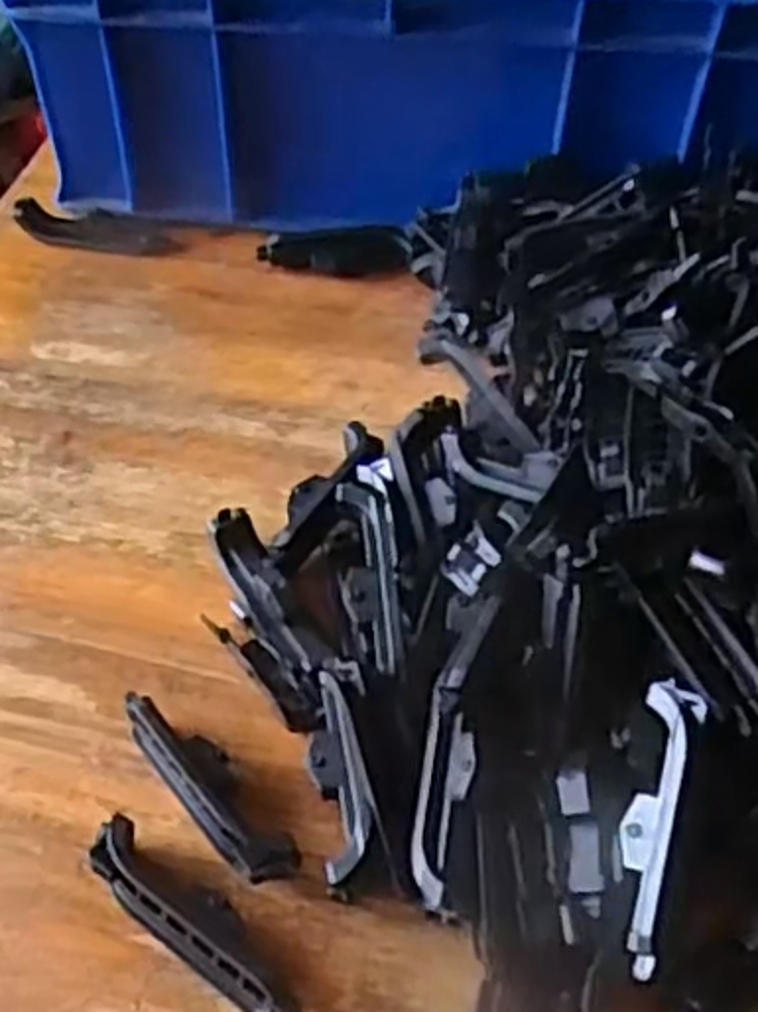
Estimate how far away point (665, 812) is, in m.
0.30
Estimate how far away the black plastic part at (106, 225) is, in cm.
54.3
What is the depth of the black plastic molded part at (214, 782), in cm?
34.5
